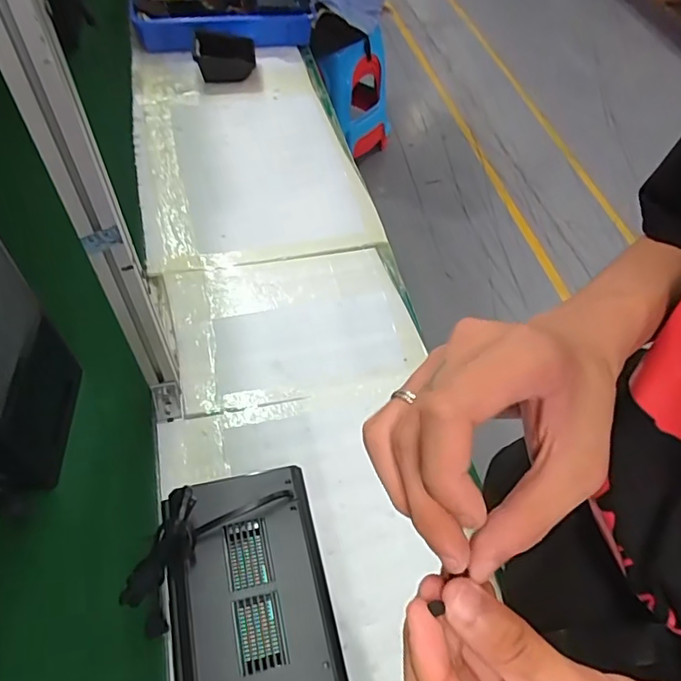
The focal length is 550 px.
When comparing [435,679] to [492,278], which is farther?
[492,278]

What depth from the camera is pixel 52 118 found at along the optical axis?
0.452 metres

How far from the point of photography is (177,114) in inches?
47.32

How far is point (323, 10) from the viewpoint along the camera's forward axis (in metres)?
1.687

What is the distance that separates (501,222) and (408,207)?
0.418 metres

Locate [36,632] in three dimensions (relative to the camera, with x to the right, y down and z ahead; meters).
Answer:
(-0.562, 0.540, 1.010)

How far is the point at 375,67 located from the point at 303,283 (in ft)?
5.073

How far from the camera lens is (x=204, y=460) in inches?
29.91

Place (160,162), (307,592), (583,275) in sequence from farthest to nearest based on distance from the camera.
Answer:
(583,275) > (160,162) > (307,592)

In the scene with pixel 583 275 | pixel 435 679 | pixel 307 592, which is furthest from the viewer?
pixel 583 275

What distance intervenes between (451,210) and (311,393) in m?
1.608

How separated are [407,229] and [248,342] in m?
1.344

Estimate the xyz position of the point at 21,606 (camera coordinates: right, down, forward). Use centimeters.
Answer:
(-58.4, 48.8, 100.1)

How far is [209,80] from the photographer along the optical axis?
127.2 centimetres

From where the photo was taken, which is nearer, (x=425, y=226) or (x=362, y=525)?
(x=362, y=525)

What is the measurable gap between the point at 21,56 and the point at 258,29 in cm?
110.1

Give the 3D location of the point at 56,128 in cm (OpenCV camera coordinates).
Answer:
(-23.9, -17.9, 46.1)

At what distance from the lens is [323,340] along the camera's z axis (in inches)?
34.76

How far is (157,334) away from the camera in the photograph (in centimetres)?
72.6

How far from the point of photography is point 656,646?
350 mm

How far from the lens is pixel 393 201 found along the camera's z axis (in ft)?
7.007

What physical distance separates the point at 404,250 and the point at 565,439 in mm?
1866

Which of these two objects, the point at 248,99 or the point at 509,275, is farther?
the point at 509,275
